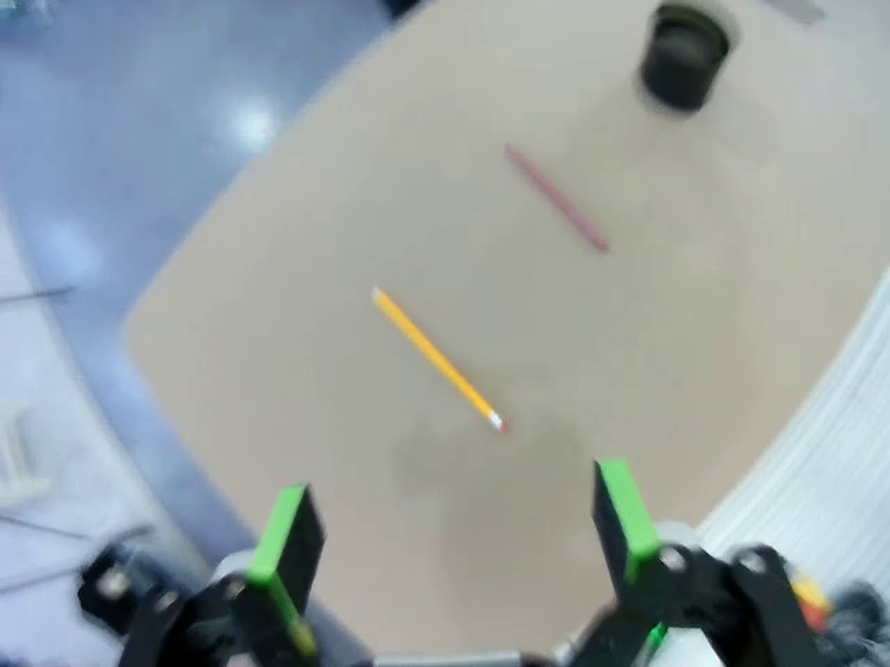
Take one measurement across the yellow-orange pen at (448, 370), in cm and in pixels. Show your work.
Actual size ~ 18.2 cm
Edges: (373, 291), (505, 430)
Size in pixels = sqrt((505 - 373)**2 + (430 - 291)**2) = 192 px
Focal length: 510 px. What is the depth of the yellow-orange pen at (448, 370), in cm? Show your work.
Depth = focal length * actual size / size in pixels = 510 * 18.2 / 192 = 48.3 cm
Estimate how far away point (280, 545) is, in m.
0.109
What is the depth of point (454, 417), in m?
0.463
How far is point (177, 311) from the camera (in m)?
0.524
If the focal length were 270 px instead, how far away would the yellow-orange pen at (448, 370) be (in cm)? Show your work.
Depth = focal length * actual size / size in pixels = 270 * 18.2 / 192 = 25.6 cm
